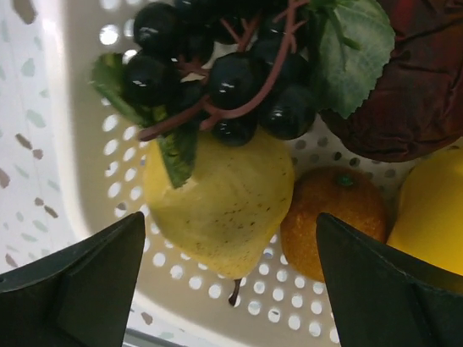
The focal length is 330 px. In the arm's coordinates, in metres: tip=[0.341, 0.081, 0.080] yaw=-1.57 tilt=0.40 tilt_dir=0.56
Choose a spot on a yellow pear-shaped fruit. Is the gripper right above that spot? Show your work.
Yellow pear-shaped fruit: at (223, 217)
Where the gripper would land: (229, 221)
Gap right in the picture ~ -0.001 m
Gap up in the picture ~ 0.008 m
Picture right, in the arm's axes = (cos(yaw), sin(yaw)) = (cos(-1.57), sin(-1.57)) = (0.001, -1.000)
Picture up, in the arm's axes = (-sin(yaw), cos(yaw)) = (1.000, 0.001)
Move = gap right * picture right + gap up * picture up = -0.001 * (0.001, -1.000) + 0.008 * (1.000, 0.001) = (0.008, 0.001) m
New position = tip + move = (0.341, 0.081) + (0.008, 0.001) = (0.349, 0.082) m
Distance to move = sqrt(0.008**2 + 0.001**2) = 0.008 m
Lined up (within 0.02 m)? 0.008 < 0.02, so yes
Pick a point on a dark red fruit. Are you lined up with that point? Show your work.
Dark red fruit: at (424, 103)
Where the gripper would land: (229, 221)
Gap right in the picture ~ 0.066 m
Gap up in the picture ~ 0.058 m
Picture right, in the arm's axes = (cos(yaw), sin(yaw)) = (cos(-1.57), sin(-1.57)) = (0.001, -1.000)
Picture up, in the arm's axes = (-sin(yaw), cos(yaw)) = (1.000, 0.001)
Move = gap right * picture right + gap up * picture up = 0.066 * (0.001, -1.000) + 0.058 * (1.000, 0.001) = (0.058, -0.066) m
New position = tip + move = (0.341, 0.081) + (0.058, -0.066) = (0.399, 0.015) m
Distance to move = sqrt(0.058**2 + (-0.066)**2) = 0.088 m
Lined up (within 0.02 m)? 0.088 >= 0.02, so no
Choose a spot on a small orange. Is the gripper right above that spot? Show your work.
Small orange: at (341, 192)
Where the gripper would land: (229, 221)
Gap right in the picture ~ 0.049 m
Gap up in the picture ~ 0.003 m
Picture right, in the arm's axes = (cos(yaw), sin(yaw)) = (cos(-1.57), sin(-1.57)) = (0.001, -1.000)
Picture up, in the arm's axes = (-sin(yaw), cos(yaw)) = (1.000, 0.001)
Move = gap right * picture right + gap up * picture up = 0.049 * (0.001, -1.000) + 0.003 * (1.000, 0.001) = (0.003, -0.049) m
New position = tip + move = (0.341, 0.081) + (0.003, -0.049) = (0.344, 0.032) m
Distance to move = sqrt(0.003**2 + (-0.049)**2) = 0.049 m
Lined up (within 0.02 m)? 0.049 >= 0.02, so no
